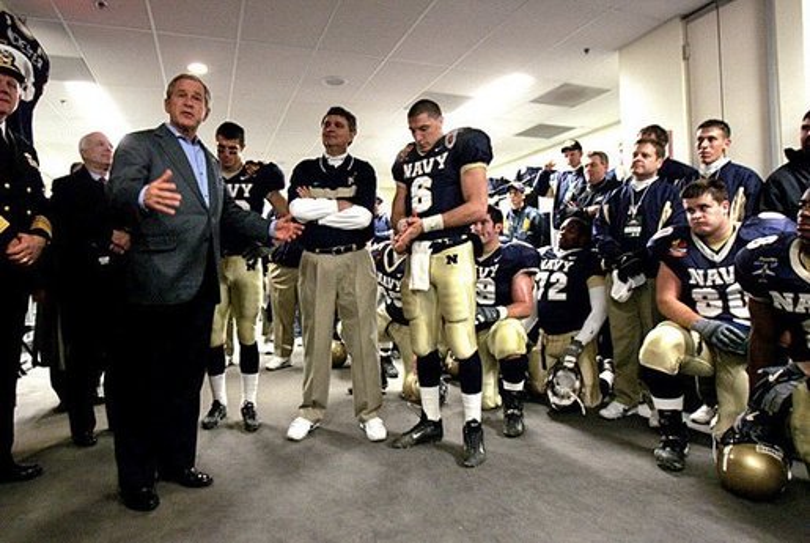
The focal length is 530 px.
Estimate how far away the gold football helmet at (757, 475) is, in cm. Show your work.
Edges: (717, 471), (790, 471)
Actual size ≈ 26.2 cm
Size in the image = 790 - 717 = 73 px
Depth = focal length * actual size / size in the image = 530 * 26.2 / 73 = 190.2 cm
